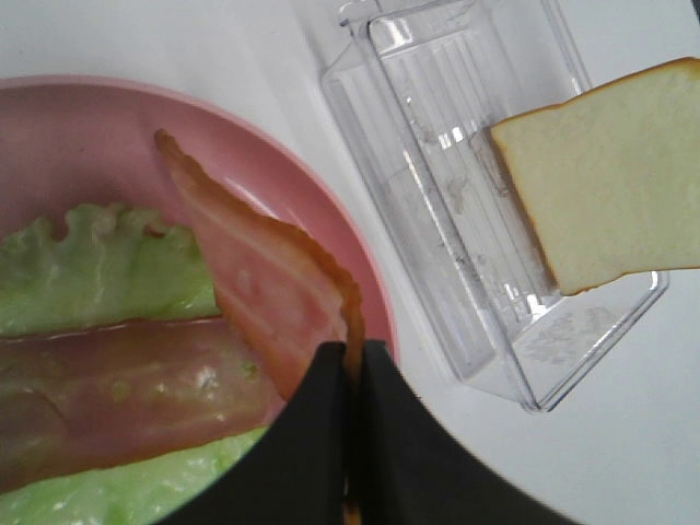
**In terms of distance to the camera, which is greater: the spot at <231, 84> or the spot at <566, 408>?**
The spot at <566, 408>

**Is the spot at <540, 19> or is the spot at <443, 283> the farther one from the camera?**
The spot at <540, 19>

**Estimate the distance from the camera to the spot at <602, 162>. I need it in centimetres. A rough figure will do.**
28 centimetres

**Estimate how far from the lens the spot at <413, 271> is. I need it in centimetres. A rough figure will do.**
27 centimetres

**Is the spot at <653, 101> more than 10 centimetres from where the picture was taken? Return a boolean.**
True

**Report the point-to-point distance between the spot at <566, 408> and the spot at <443, 283>. I need it in centimetres. A rough figure will do.**
13 centimetres

